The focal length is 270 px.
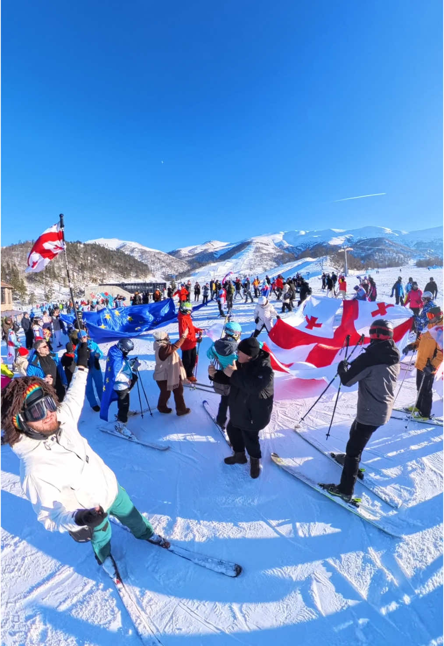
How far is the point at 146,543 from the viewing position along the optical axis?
266cm

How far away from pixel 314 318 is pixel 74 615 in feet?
23.6

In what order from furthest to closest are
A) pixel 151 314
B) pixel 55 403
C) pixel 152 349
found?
pixel 151 314
pixel 152 349
pixel 55 403

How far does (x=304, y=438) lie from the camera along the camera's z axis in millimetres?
4023

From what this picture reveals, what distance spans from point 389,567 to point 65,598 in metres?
2.73

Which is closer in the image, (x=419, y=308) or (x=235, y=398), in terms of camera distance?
(x=235, y=398)

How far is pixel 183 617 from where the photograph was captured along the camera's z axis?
2.11m

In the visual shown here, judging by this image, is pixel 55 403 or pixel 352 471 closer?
pixel 55 403

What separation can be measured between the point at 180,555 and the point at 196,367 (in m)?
4.75

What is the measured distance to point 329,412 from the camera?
187 inches

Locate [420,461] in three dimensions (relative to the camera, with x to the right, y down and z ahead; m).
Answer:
(2.54, 1.77, 3.51)

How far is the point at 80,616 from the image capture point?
213 cm

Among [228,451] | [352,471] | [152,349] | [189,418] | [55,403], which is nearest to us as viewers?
[55,403]

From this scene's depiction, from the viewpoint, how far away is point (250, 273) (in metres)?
68.2

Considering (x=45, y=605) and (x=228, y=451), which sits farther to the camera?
(x=228, y=451)

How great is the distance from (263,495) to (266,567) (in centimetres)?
73

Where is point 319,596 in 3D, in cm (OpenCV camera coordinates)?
(78, 218, 219)

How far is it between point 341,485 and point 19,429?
304 cm

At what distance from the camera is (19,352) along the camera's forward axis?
18.2 feet

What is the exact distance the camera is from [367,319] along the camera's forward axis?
22.3 ft

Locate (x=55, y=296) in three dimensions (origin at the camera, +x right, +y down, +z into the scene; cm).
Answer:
(-3473, -557, 5722)

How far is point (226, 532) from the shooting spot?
8.93 feet

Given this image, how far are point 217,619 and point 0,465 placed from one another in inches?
141
